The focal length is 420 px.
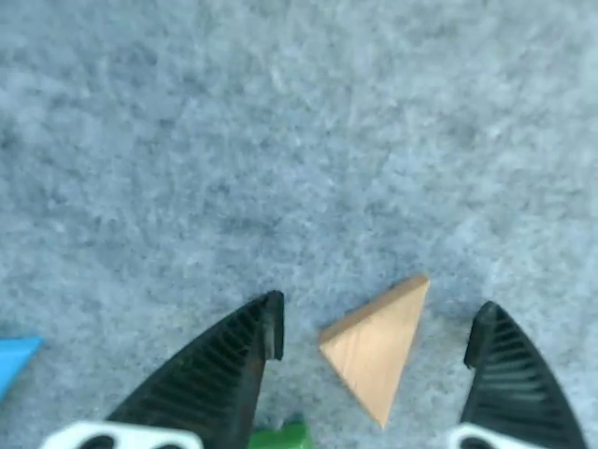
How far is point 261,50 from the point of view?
0.333 ft

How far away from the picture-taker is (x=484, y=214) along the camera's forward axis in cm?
11.3

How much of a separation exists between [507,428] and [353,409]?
60 millimetres

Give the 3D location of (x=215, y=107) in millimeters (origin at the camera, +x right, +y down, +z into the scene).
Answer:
(-23, -29, 105)

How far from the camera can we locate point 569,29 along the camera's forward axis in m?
0.101

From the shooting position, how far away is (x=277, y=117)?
0.347ft

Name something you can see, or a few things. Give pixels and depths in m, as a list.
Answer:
- bare wooden triangle (376, 356): 0.114 m

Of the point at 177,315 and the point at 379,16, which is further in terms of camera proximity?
the point at 177,315

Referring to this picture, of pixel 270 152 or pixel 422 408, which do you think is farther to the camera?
pixel 422 408

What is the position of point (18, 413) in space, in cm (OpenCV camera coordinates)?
(-9.1, 5.9, 13.0)

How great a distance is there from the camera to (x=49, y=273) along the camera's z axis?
11.7cm

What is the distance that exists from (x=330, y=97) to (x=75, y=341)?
0.328 feet

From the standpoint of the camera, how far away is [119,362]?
4.92 inches

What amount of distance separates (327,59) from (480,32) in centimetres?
3.7

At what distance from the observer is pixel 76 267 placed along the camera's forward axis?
116mm

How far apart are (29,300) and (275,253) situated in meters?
0.071

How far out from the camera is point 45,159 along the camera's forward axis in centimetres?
10.8
